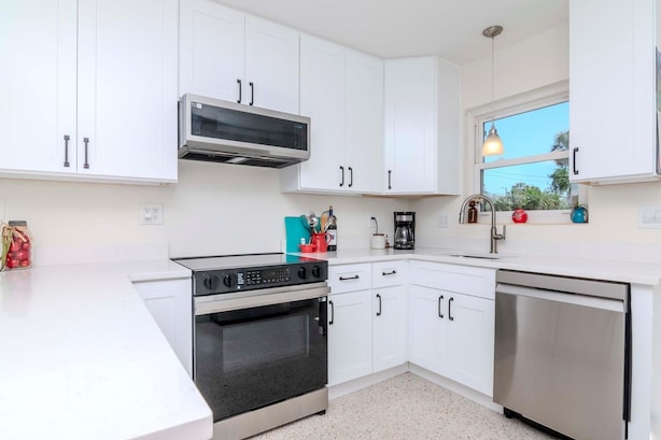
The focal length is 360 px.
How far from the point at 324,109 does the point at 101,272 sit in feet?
5.62

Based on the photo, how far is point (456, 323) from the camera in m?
2.30

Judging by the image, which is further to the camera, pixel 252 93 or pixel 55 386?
pixel 252 93

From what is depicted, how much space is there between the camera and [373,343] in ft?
8.12

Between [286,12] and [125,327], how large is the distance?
7.02 feet

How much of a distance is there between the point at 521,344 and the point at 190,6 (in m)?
2.63

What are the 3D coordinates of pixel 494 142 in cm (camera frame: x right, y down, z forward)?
(114, -54, 248)

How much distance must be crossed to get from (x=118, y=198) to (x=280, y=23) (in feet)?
4.95

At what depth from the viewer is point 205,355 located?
1774 millimetres

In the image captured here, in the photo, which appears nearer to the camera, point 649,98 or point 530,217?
point 649,98

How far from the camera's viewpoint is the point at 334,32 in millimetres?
2515

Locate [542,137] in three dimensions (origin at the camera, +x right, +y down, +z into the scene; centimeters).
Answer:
(157, -61, 265)

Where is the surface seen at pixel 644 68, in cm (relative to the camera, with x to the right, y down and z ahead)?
(155, -75, 175)

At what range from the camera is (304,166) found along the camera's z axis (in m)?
2.49

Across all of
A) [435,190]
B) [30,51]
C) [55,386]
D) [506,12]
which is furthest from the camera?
[435,190]

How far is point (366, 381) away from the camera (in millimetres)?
2500

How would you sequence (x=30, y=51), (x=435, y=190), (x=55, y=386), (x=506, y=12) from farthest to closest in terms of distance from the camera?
(x=435, y=190) → (x=506, y=12) → (x=30, y=51) → (x=55, y=386)

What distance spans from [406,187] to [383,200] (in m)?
0.44

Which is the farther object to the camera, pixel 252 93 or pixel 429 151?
pixel 429 151

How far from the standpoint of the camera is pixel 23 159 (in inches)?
65.3

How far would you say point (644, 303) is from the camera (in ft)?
5.01

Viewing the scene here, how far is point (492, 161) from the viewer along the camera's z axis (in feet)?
9.63

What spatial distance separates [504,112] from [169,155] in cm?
251
